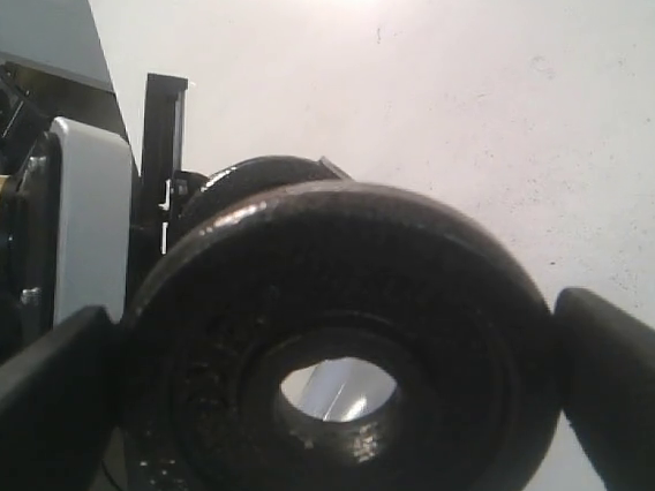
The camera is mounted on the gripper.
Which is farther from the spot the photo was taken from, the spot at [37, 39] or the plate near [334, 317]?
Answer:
the spot at [37, 39]
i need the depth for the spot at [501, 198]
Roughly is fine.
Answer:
33 cm
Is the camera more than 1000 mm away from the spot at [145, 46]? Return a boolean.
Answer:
false
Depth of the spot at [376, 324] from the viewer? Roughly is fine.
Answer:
10 cm
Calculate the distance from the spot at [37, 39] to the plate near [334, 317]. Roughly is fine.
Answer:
270 cm
